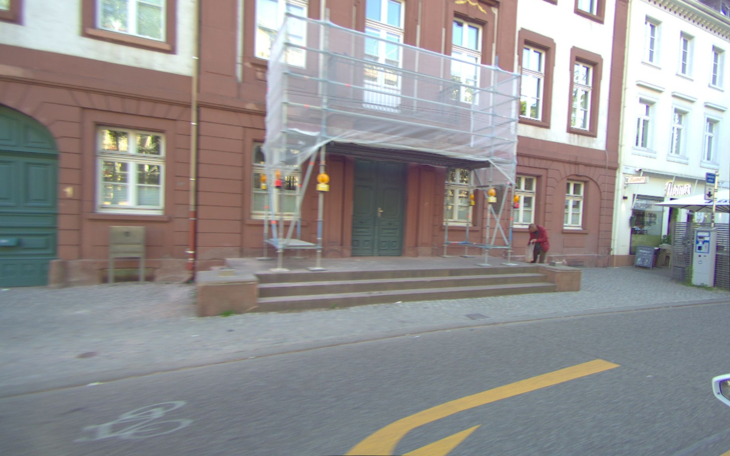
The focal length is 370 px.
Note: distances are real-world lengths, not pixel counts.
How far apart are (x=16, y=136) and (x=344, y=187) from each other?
633 cm

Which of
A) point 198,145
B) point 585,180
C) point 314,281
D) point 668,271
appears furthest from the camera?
point 585,180

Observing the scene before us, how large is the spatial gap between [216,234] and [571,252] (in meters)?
11.8

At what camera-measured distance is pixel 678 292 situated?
936 centimetres

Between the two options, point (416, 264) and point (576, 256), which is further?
point (576, 256)

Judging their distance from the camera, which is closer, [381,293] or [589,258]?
[381,293]

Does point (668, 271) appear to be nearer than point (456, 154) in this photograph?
No

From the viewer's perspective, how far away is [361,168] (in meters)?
9.55

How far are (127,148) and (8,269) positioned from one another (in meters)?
2.97

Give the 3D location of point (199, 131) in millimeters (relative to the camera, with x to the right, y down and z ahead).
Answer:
(-3488, -1978, 7742)

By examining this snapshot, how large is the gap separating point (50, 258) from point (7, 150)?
1992 millimetres

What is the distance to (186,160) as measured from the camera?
7.83 metres

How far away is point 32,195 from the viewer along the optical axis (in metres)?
6.99

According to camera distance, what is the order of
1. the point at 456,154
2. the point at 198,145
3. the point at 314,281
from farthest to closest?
the point at 456,154
the point at 198,145
the point at 314,281

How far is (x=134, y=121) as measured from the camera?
24.5ft

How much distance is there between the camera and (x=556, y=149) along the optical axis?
12662 mm

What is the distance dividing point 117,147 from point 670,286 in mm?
13930

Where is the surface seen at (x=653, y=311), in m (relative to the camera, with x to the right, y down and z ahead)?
(5.54, 1.51, 7.27)

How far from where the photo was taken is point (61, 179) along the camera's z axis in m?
6.96

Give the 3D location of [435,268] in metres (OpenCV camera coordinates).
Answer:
(1.46, 0.79, 8.04)

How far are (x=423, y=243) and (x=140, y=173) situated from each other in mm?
6919

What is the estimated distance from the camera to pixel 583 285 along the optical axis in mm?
9567

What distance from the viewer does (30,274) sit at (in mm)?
7009
